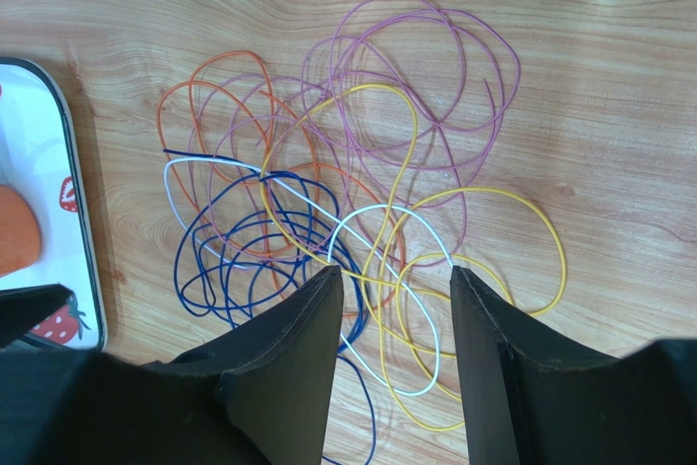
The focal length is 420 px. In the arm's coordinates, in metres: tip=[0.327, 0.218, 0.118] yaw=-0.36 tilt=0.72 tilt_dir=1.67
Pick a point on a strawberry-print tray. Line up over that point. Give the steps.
Strawberry-print tray: at (31, 158)
Spot straight below the gripper: (461, 216)
Error right in the image ~ -0.380 m
Error up in the image ~ 0.025 m
Image right, in the arm's axes = (cos(yaw), sin(yaw)) = (cos(-0.36), sin(-0.36)) = (0.936, -0.352)
Image up, in the arm's axes = (-sin(yaw), cos(yaw)) = (0.352, 0.936)
Move = error right * image right + error up * image up = -0.380 * (0.936, -0.352) + 0.025 * (0.352, 0.936) = (-0.347, 0.157) m
Goal = tip + move = (0.327, 0.218) + (-0.347, 0.157) = (-0.020, 0.375) m
Distance to move = sqrt((-0.347)**2 + 0.157**2) = 0.381 m
Lined up to begin with (within 0.02 m)? 0.381 >= 0.02, so no
